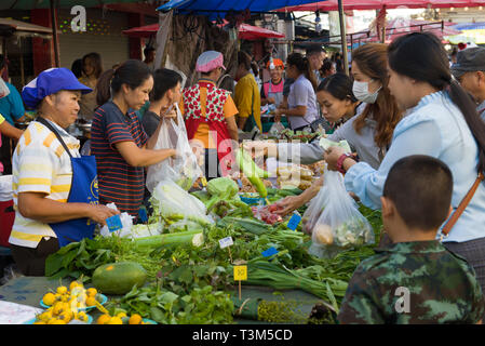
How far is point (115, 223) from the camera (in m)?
2.754
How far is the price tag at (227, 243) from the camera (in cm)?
269.3
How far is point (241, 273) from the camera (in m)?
2.336
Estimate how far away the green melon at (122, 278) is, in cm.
245.5
